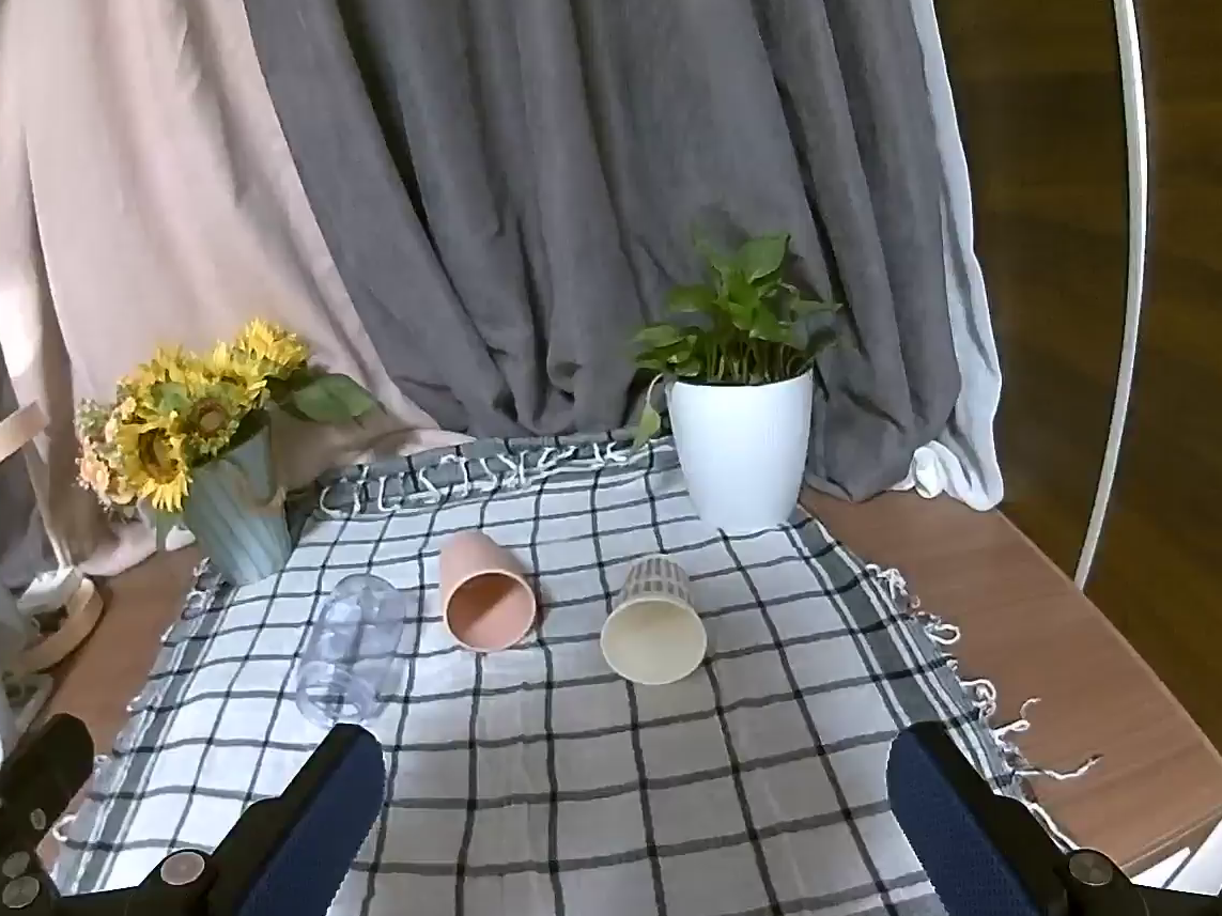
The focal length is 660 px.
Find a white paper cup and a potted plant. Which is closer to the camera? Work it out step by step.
White paper cup: pixel (652, 634), depth ≈ 46.1 cm
Potted plant: pixel (735, 354), depth ≈ 58.1 cm
Comparison: 46.1 < 58.1
Closer: white paper cup
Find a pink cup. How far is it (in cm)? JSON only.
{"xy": [485, 590], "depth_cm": 54.4}
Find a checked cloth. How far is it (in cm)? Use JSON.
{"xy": [604, 875], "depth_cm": 34.2}
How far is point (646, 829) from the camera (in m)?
0.368
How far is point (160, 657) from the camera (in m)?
0.553
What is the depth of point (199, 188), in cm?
53.9
